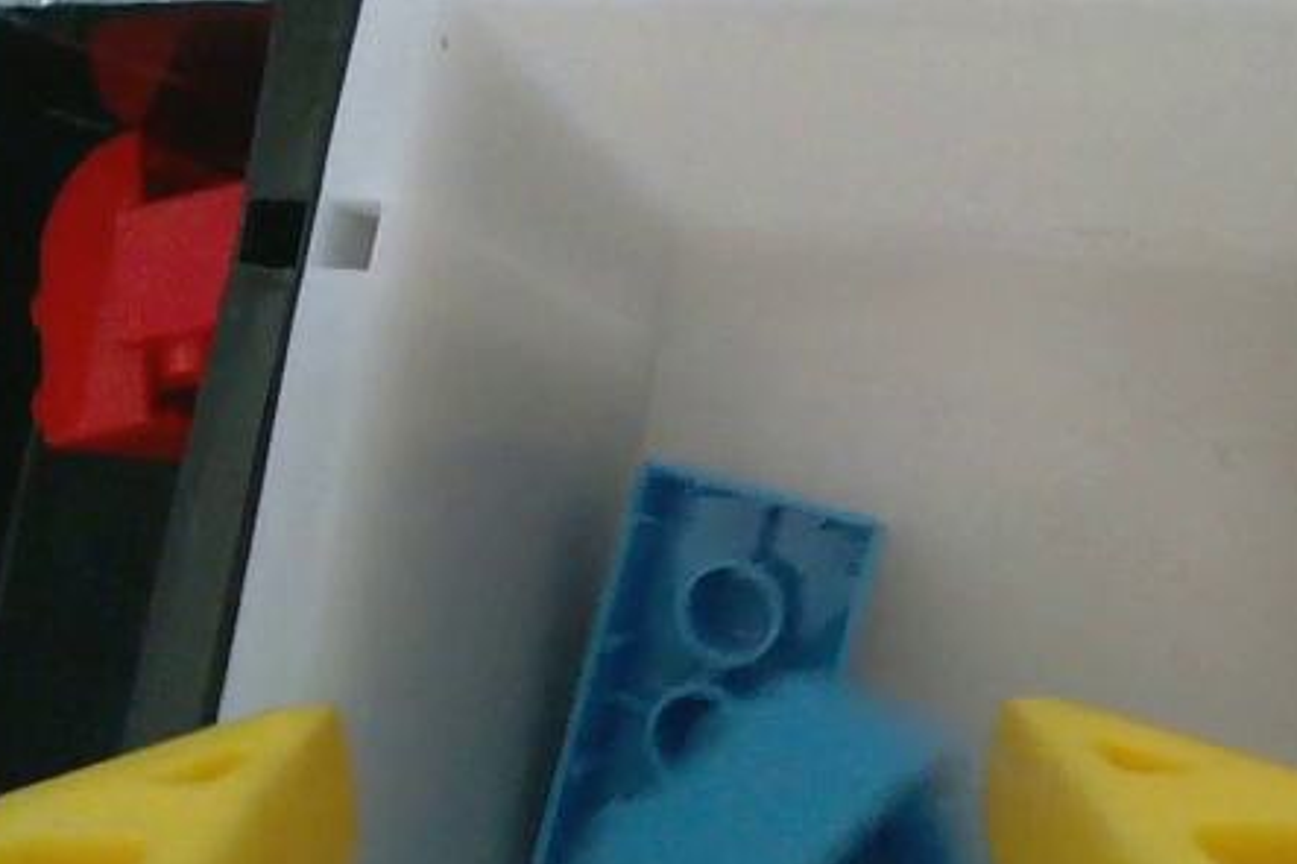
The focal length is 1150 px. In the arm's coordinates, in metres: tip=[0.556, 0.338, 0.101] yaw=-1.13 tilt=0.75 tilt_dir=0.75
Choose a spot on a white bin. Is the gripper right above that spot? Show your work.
White bin: pixel (1002, 224)
Going straight down, the gripper lands at: (754, 726)
Gap right in the image ≈ 0.030 m
Gap up in the image ≈ 0.062 m
Image right, in the arm's axes = (cos(yaw), sin(yaw)) = (cos(-1.13), sin(-1.13)) = (0.427, -0.904)
Image up, in the arm's axes = (-sin(yaw), cos(yaw)) = (0.904, 0.427)
Move = gap right × image right + gap up × image up = 0.030 × (0.427, -0.904) + 0.062 × (0.904, 0.427) = (0.069, -0.001) m
New position = tip + move = (0.556, 0.338) + (0.069, -0.001) = (0.625, 0.337) m
Distance to move = √(0.069² + (-0.001)²) = 0.069 m
Lined up (within 0.02 m)? 0.069 ≥ 0.02, so no
